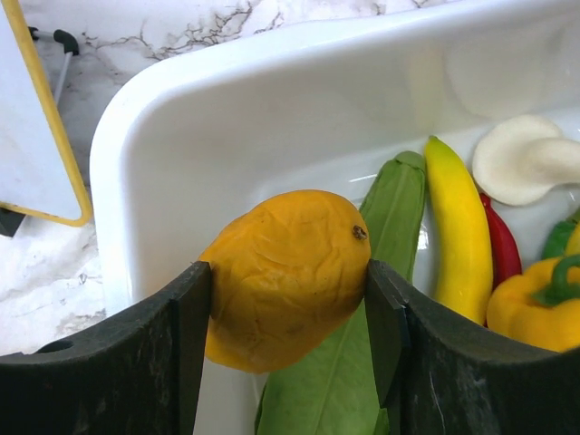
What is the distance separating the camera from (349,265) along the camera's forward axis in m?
0.132

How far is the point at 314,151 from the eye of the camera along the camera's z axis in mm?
245

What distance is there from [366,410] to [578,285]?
0.127m

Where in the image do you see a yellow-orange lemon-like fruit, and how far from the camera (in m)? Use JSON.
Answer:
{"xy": [289, 272], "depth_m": 0.127}

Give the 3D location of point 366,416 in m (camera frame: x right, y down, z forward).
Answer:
(0.042, 0.108, 0.209)

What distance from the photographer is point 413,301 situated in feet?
0.322

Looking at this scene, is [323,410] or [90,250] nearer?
[323,410]

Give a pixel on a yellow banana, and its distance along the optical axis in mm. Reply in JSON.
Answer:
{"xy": [459, 227], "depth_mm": 239}

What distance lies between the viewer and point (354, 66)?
16.2 cm

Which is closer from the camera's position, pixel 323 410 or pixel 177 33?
pixel 323 410

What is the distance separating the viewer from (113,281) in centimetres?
15.7

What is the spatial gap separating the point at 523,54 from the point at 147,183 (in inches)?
7.15

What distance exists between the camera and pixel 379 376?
11.5 centimetres

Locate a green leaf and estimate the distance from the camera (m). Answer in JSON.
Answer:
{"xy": [356, 362], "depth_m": 0.215}

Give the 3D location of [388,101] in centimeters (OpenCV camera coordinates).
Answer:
(5.0, -5.9, 19.7)

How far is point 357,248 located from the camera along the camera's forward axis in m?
0.136

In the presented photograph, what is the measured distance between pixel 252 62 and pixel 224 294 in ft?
0.298

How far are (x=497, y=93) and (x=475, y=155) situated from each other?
52mm

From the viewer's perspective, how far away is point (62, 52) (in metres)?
0.341

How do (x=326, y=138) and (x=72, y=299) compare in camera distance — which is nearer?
(x=326, y=138)
